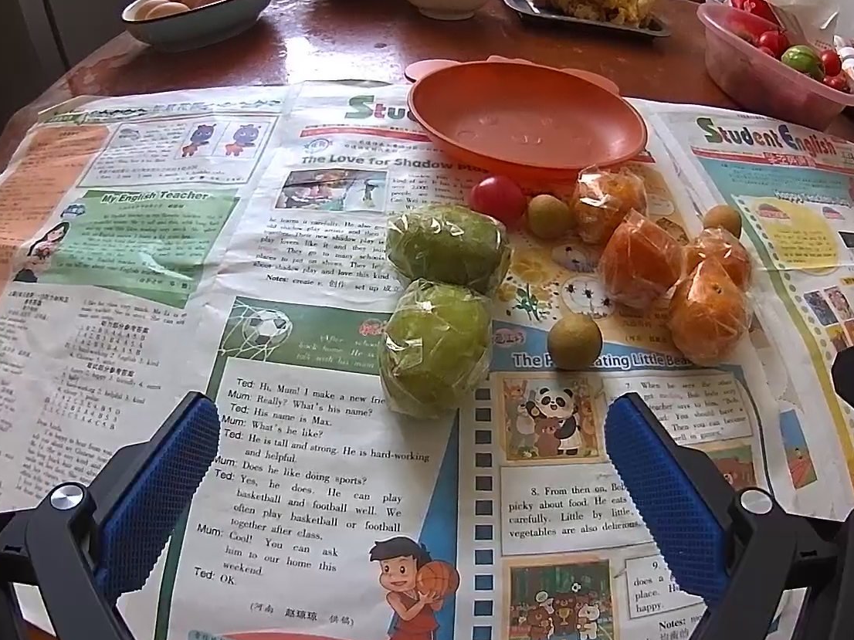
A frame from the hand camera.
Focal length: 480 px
<question>Scrolling through this picture from its lower end, which of the green fruit at (437, 336) or the red tomato at (496, 197) do you come across first?</question>
<answer>The green fruit.</answer>
<question>If the red tomato at (496, 197) is ranked as less distant from the camera than the green fruit at (437, 336), is that ranking correct or wrong?</question>
<answer>Wrong.</answer>
